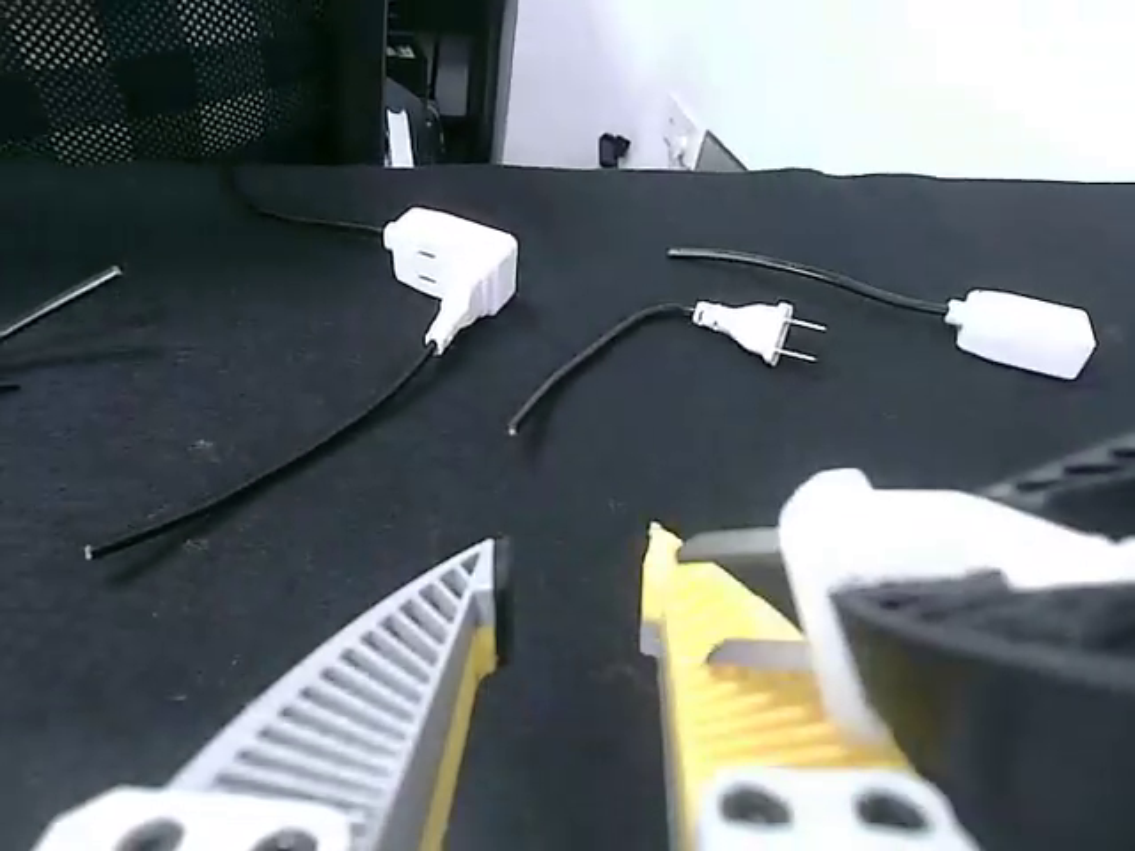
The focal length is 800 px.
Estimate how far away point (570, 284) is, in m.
0.344
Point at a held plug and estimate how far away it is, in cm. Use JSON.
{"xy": [887, 534], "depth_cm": 7.2}
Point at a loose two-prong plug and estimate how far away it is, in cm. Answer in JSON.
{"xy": [754, 327], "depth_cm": 32.0}
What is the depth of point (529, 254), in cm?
35.7
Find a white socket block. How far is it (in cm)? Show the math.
Pixel: (1024, 330)
Edges: (1011, 367), (1028, 297)
Size in the image = √((1028 - 1011)² + (367 - 297)²) = 72 px
Actual size ≈ 3.2 cm
Depth = focal length × actual size / size in the image = 800 × 3.2 / 72 = 35.6 cm
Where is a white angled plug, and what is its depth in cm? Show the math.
Pixel: (453, 257)
Edges: (410, 288), (517, 241)
Size in the image = √((517 - 410)² + (288 - 241)²) = 117 px
Actual size ≈ 4.8 cm
Depth = focal length × actual size / size in the image = 800 × 4.8 / 117 = 32.8 cm
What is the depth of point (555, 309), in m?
0.329
